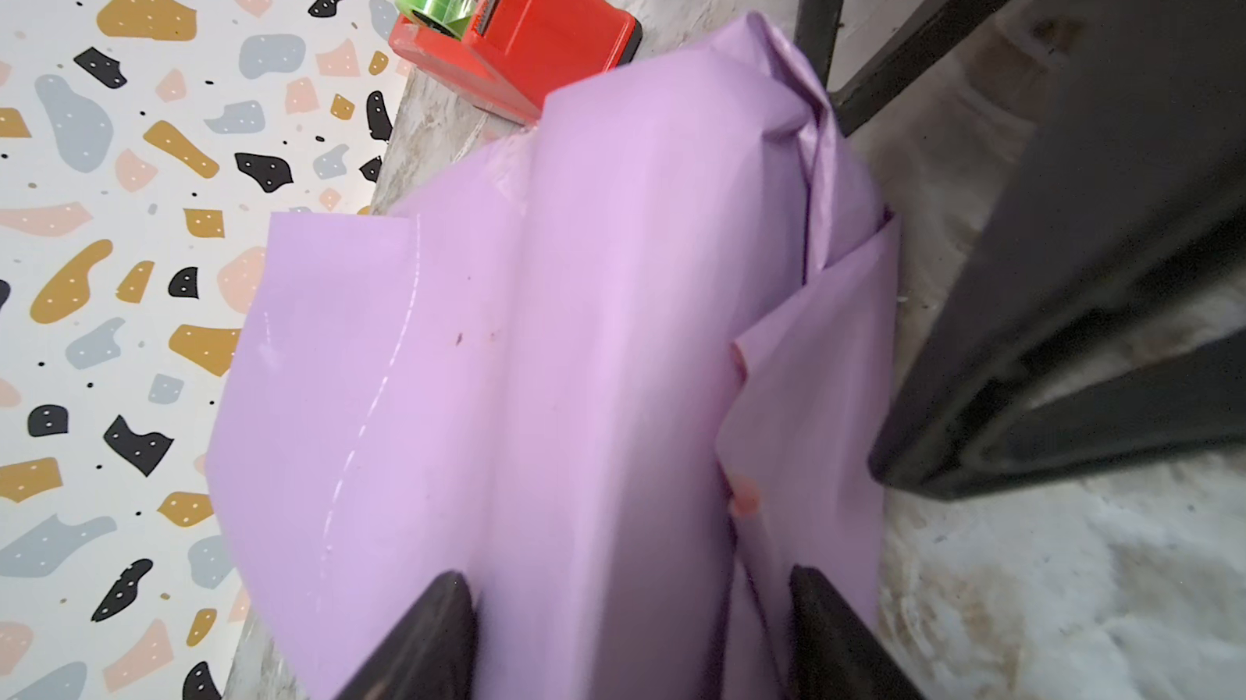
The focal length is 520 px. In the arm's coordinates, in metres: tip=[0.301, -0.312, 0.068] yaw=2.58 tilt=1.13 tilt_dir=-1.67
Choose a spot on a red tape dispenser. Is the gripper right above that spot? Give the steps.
Red tape dispenser: pixel (507, 30)
Going straight down, the gripper lands at: (629, 613)
Gap right in the picture ≈ -0.061 m
Gap up in the picture ≈ 0.198 m
Picture right, in the arm's axes = (cos(yaw), sin(yaw)) = (cos(2.58), sin(2.58)) = (-0.846, 0.533)
Picture up, in the arm's axes = (-sin(yaw), cos(yaw)) = (-0.533, -0.846)
Move = gap right × picture right + gap up × picture up = -0.061 × (-0.846, 0.533) + 0.198 × (-0.533, -0.846) = (-0.054, -0.200) m
Goal = tip + move = (0.301, -0.312) + (-0.054, -0.200) = (0.247, -0.512) m
Length of the move = √((-0.054)² + (-0.200)²) = 0.207 m
Lined up (within 0.02 m)? 0.207 ≥ 0.02, so no
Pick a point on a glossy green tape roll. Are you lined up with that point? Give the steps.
Glossy green tape roll: pixel (434, 1)
Going straight down, the gripper lands at: (629, 613)
Gap right in the picture ≈ -0.110 m
Gap up in the picture ≈ 0.251 m
Picture right, in the arm's axes = (cos(yaw), sin(yaw)) = (cos(2.58), sin(2.58)) = (-0.846, 0.533)
Picture up, in the arm's axes = (-sin(yaw), cos(yaw)) = (-0.533, -0.846)
Move = gap right × picture right + gap up × picture up = -0.110 × (-0.846, 0.533) + 0.251 × (-0.533, -0.846) = (-0.041, -0.271) m
Goal = tip + move = (0.301, -0.312) + (-0.041, -0.271) = (0.260, -0.583) m
Length of the move = √((-0.041)² + (-0.271)²) = 0.274 m
Lined up (within 0.02 m)? 0.274 ≥ 0.02, so no
